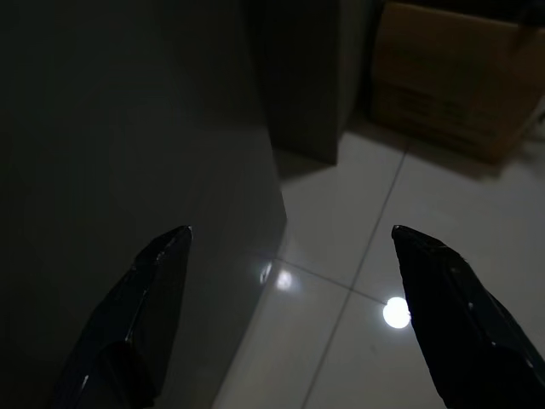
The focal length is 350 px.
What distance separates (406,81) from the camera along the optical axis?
0.81 meters

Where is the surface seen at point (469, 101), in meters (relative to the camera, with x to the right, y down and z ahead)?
(0.440, -0.228, 0.773)

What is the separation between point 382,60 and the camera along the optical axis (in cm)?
80.4

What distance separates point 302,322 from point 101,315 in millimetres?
742

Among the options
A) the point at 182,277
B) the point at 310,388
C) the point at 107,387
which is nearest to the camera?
the point at 107,387

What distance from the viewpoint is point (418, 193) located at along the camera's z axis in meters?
0.86

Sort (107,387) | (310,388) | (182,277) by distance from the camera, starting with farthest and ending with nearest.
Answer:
(310,388) → (182,277) → (107,387)

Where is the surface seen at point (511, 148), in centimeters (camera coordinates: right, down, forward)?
(57.8, -13.3, 83.8)

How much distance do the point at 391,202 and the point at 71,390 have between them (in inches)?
33.92

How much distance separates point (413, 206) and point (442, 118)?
22.5cm

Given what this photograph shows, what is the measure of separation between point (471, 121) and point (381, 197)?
26.9 cm

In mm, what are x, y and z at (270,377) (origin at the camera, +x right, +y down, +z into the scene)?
(-9, 368, 723)

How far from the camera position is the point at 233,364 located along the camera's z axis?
29.39 inches

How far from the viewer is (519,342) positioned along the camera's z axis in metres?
0.07

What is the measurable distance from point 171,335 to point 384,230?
791 millimetres

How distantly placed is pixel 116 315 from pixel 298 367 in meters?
0.73

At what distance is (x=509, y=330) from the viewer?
0.222 ft

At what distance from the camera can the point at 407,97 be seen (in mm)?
846

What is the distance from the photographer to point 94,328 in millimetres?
69

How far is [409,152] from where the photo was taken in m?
0.92

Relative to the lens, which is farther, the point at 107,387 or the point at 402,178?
the point at 402,178

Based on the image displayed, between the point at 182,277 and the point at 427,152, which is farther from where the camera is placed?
the point at 427,152

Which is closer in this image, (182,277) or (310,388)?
(182,277)
